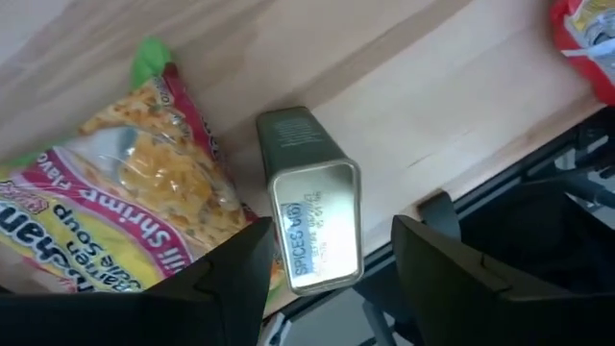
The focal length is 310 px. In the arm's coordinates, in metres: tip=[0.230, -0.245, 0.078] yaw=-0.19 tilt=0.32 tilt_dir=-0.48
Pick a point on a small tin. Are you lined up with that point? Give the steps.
Small tin: pixel (312, 174)
Going straight down, the gripper lands at: (327, 214)
Offset right in the picture ≈ -0.006 m
Offset up in the picture ≈ 0.017 m
Picture right, in the arm's axes = (cos(yaw), sin(yaw)) = (cos(-0.19), sin(-0.19)) = (0.982, -0.189)
Picture up, in the arm's axes = (-sin(yaw), cos(yaw)) = (0.189, 0.982)
Move = offset right × picture right + offset up × picture up = -0.006 × (0.982, -0.189) + 0.017 × (0.189, 0.982) = (-0.003, 0.018) m
New position = tip + move = (0.230, -0.245) + (-0.003, 0.018) = (0.227, -0.227) m
Distance to move = √((-0.003)² + 0.018²) = 0.018 m
Lined up (within 0.02 m)? 0.018 < 0.02, so yes
